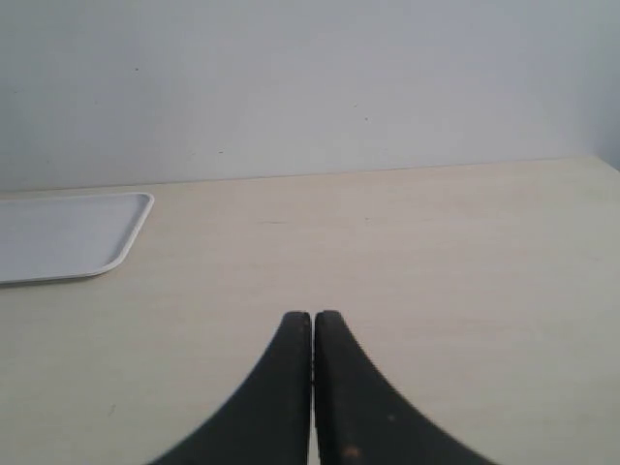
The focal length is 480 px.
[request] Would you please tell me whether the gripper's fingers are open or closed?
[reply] Nearly or fully closed
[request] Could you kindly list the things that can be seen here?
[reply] A pale tabletop, a light-coloured tray, a plain wall and a pair of dark gripper fingers are in view.
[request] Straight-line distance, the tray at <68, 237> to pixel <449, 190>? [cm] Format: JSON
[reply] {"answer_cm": 47.9}
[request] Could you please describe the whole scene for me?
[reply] A pale wood-toned tabletop fills most of the view, with a plain light grey wall behind it. A shallow, light-coloured tray is partly visible at the left edge, and the dark gripper fingers reach in from the bottom centre. The rest of the surface is bare.
